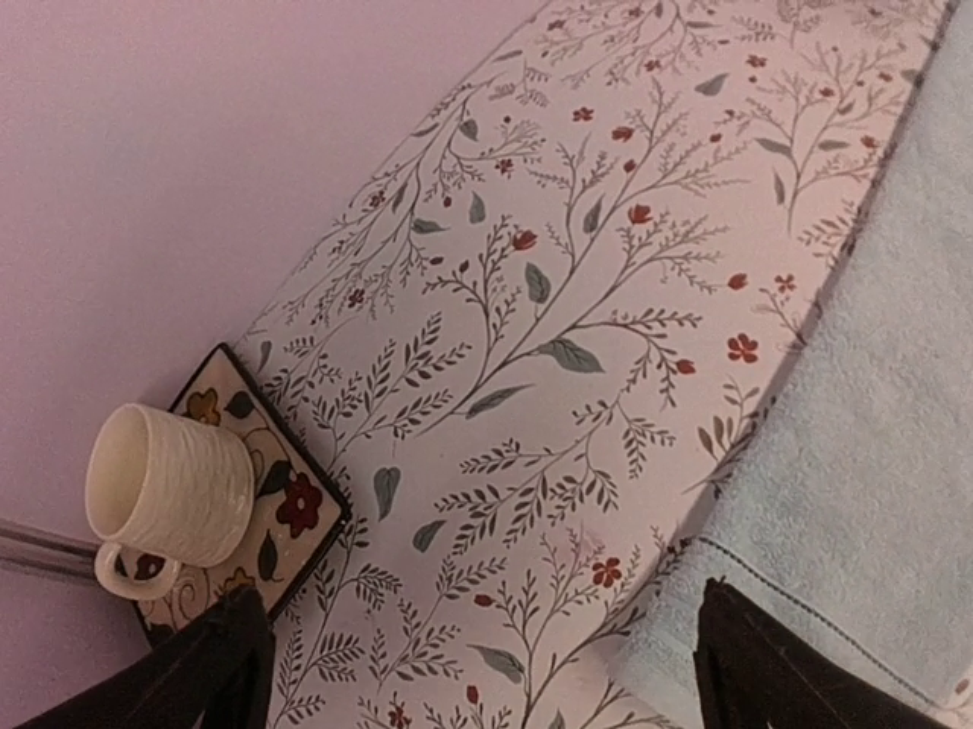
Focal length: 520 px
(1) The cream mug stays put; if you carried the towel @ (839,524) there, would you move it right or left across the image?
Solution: Left.
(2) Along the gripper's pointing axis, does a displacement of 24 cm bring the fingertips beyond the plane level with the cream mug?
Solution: Yes.
